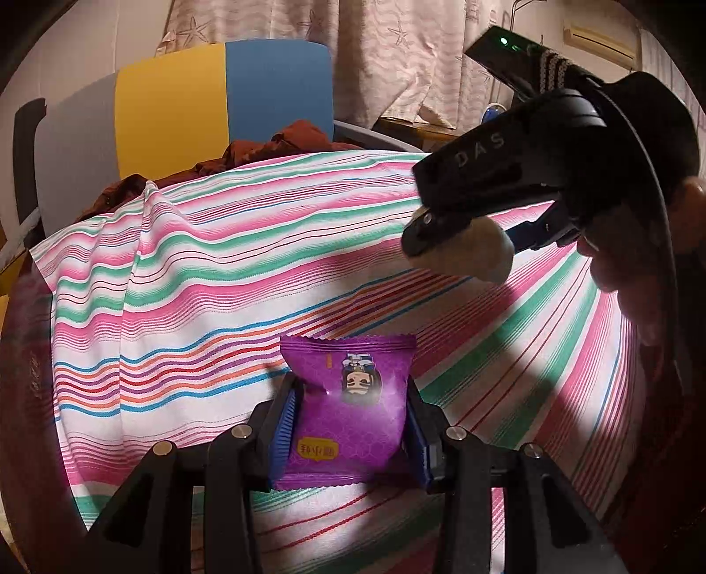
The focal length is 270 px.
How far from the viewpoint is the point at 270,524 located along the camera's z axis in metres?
0.07

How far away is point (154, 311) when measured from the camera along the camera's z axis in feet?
0.45

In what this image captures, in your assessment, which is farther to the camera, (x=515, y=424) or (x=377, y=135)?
(x=377, y=135)

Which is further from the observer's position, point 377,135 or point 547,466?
point 377,135

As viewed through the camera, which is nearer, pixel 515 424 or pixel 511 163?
pixel 511 163

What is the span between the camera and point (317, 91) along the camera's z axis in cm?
71.2

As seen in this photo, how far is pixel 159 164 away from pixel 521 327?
0.93 m

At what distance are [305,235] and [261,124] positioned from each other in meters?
0.75

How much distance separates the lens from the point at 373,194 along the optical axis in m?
0.30

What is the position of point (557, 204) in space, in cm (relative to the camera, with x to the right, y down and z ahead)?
(12.7, -6.3, 11.8)

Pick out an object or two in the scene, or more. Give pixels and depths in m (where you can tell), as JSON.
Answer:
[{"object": "patterned curtain", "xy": [388, 58]}, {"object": "striped cloth", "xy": [185, 283], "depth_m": 0.151}, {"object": "chair", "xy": [199, 106], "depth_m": 0.559}, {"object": "black cable", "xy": [658, 186]}, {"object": "dark red garment", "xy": [274, 150], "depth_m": 0.406}]

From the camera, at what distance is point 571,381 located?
130 millimetres

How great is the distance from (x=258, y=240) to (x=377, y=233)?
0.333 ft

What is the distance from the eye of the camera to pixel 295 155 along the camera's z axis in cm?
37.2

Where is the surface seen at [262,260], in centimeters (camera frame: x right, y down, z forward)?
(-6.1, -3.5, 18.9)

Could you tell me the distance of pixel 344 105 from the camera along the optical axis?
0.82m

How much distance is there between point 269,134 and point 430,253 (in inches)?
32.78

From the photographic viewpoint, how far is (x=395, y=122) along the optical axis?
0.79 metres
